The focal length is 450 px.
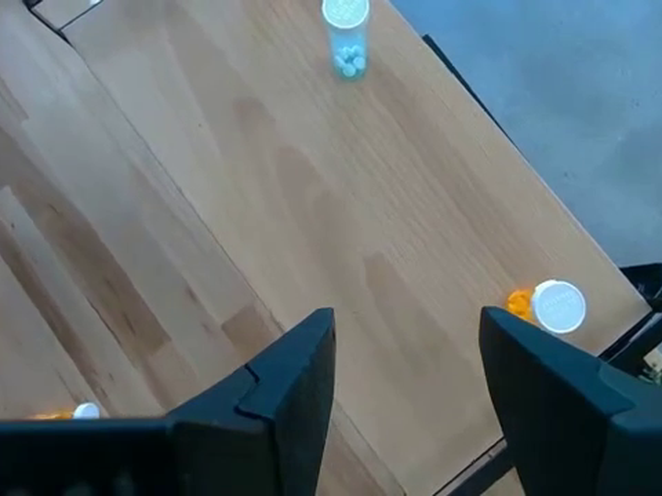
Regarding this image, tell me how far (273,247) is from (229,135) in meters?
0.083

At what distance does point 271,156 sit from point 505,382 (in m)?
0.249

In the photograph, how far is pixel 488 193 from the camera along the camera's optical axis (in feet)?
0.961

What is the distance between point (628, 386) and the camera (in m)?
0.063

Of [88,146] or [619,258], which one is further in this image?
[619,258]

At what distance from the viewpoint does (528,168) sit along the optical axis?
29.2 cm

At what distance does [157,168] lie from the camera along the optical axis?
47.3 cm

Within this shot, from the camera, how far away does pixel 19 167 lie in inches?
19.06

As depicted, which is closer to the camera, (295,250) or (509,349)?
(509,349)

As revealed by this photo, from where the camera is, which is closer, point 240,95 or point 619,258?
point 240,95

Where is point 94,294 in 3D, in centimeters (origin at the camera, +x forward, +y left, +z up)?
(46.0, 22.9, -4.5)

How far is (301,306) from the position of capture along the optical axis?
0.959 feet

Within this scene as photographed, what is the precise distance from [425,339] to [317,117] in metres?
0.165

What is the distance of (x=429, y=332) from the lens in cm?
28.4

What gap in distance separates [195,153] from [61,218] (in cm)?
24.2

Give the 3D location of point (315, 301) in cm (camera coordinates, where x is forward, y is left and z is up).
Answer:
(29.3, 0.9, -3.4)

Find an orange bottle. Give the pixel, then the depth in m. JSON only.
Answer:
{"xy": [550, 305], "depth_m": 0.229}

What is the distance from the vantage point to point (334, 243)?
0.297 m
